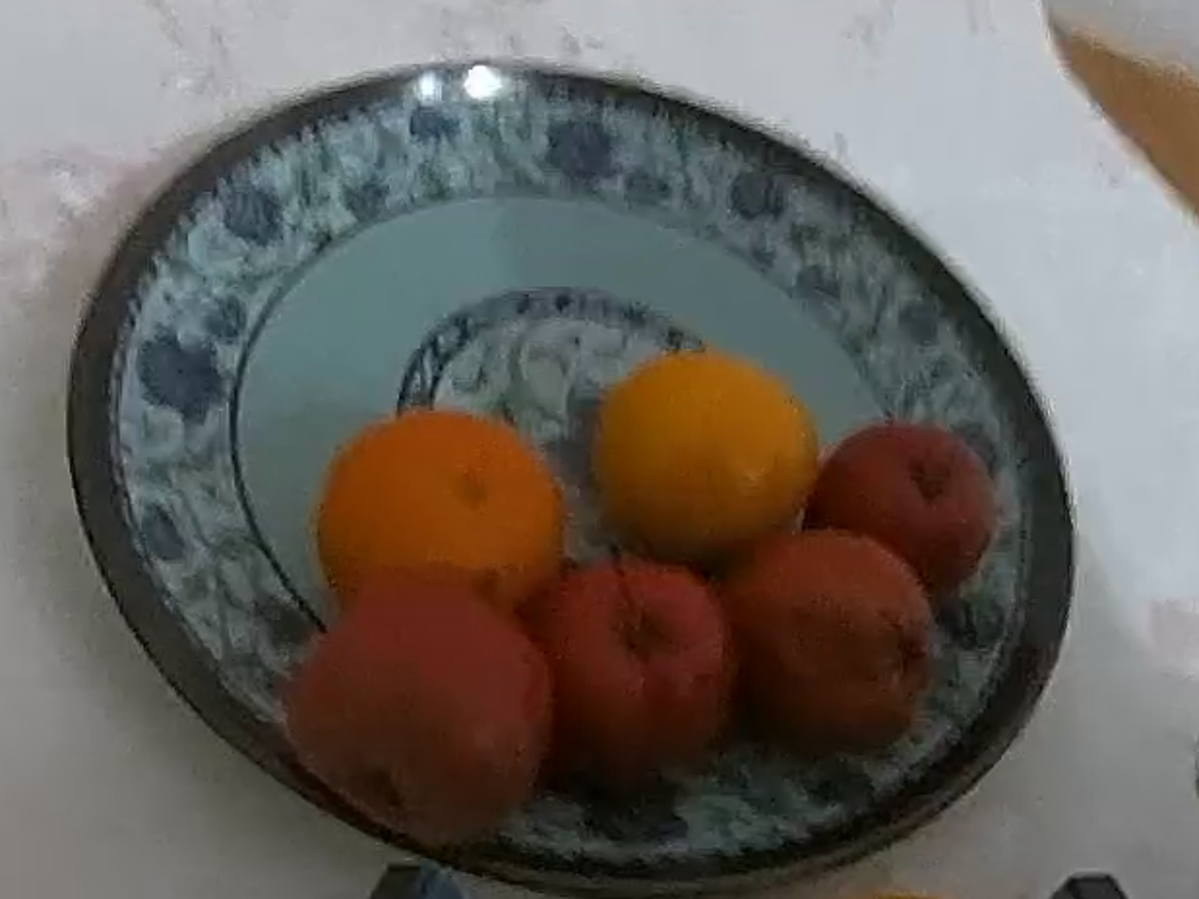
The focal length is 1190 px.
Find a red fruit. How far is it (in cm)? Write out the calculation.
Pixel: (636, 632)
Edges: (612, 558), (659, 776)
Apparent size = √((659 − 612)² + (776 − 558)²) = 223 px
Actual size ≈ 3.0 cm
Distance from the camera = focal length × actual size ÷ apparent size = 1190 × 3.0 ÷ 223 = 16.0 cm
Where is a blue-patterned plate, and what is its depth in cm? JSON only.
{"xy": [475, 239], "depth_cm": 22.5}
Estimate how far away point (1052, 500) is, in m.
0.220
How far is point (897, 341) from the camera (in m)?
0.244
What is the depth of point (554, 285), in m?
0.226
